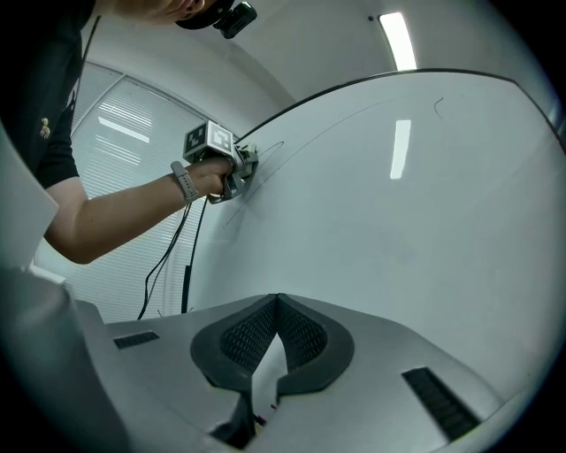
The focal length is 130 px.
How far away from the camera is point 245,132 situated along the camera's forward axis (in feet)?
4.370

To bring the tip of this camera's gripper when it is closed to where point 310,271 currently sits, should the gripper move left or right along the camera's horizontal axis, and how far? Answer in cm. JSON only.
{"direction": "right", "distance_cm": 5.2}

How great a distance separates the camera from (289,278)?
22.0cm

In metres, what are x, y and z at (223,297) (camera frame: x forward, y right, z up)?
(0.317, -0.160, -0.197)

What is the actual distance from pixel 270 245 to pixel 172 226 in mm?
985

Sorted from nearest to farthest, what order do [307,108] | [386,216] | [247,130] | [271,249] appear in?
1. [386,216]
2. [271,249]
3. [307,108]
4. [247,130]

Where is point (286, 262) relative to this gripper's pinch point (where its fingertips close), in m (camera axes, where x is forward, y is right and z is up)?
(0.127, 0.013, -0.015)

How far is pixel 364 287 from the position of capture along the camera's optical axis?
0.148 metres

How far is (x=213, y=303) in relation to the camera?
1.115ft

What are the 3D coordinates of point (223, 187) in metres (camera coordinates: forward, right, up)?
(0.289, -0.137, 0.087)

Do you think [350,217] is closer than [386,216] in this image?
No

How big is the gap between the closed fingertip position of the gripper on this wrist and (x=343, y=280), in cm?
11.3

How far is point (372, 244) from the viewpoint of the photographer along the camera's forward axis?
15.7 cm

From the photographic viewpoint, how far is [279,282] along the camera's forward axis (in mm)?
229

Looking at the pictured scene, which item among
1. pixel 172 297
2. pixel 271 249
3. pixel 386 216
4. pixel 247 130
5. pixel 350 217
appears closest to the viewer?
pixel 386 216

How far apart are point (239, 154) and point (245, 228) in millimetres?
182

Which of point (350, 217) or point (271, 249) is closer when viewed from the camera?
point (350, 217)

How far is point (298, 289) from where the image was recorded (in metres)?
0.205

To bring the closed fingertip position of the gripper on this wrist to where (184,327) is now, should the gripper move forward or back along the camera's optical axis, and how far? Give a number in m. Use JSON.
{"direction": "back", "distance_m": 0.058}

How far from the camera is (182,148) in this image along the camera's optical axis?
2.890ft

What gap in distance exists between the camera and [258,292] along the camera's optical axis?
0.829 ft

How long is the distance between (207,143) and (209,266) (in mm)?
359

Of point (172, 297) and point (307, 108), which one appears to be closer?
point (307, 108)

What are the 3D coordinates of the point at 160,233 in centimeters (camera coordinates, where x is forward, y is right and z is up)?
(77.0, -88.5, -6.2)

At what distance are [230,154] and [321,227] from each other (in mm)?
239

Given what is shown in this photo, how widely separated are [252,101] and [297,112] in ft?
5.760

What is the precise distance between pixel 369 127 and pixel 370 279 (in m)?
0.261
